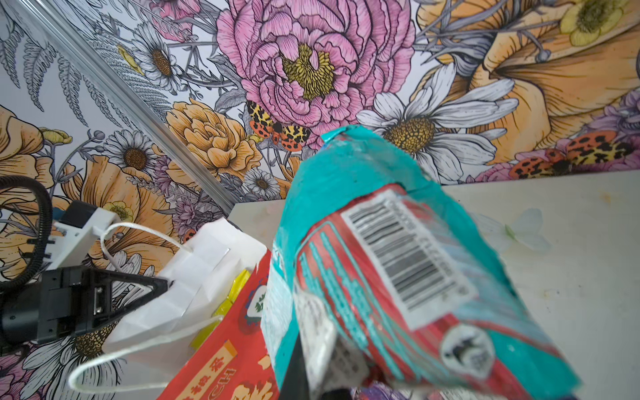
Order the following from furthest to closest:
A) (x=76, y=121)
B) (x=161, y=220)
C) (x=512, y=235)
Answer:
(x=161, y=220), (x=76, y=121), (x=512, y=235)

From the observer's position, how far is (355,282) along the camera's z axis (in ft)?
0.215

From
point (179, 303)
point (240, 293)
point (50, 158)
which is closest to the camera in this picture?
point (240, 293)

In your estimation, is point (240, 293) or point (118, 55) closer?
point (240, 293)

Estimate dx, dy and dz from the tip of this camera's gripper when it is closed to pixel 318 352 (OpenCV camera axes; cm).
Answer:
(0.2, -1.4, -3.2)

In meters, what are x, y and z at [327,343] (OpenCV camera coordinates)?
(0.004, 0.034, 0.062)

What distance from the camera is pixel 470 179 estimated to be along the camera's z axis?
1.624 ft

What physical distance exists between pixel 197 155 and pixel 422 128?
63.7cm

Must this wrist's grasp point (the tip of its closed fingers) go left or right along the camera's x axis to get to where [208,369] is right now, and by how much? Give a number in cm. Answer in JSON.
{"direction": "left", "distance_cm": 10.1}

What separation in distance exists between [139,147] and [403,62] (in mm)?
670

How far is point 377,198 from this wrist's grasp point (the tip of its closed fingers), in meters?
0.062

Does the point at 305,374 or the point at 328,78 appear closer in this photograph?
the point at 305,374

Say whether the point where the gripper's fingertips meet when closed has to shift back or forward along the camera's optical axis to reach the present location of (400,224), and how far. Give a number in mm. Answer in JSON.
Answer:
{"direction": "back", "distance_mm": 26}

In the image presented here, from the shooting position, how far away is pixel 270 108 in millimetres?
499

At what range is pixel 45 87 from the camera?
1.531ft

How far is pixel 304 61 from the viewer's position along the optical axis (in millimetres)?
403

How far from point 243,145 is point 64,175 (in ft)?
1.247

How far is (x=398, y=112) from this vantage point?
1.390 ft

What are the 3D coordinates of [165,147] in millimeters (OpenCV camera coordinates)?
(-437, -179, 662)

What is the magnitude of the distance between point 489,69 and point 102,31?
734mm

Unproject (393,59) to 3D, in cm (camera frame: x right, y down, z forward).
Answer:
(12.9, -23.1, 36.3)

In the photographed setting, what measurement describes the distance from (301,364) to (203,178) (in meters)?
0.790

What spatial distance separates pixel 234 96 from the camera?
0.502 m

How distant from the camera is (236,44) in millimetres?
417

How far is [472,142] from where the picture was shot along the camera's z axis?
1.408 feet

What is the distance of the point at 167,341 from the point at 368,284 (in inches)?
13.90
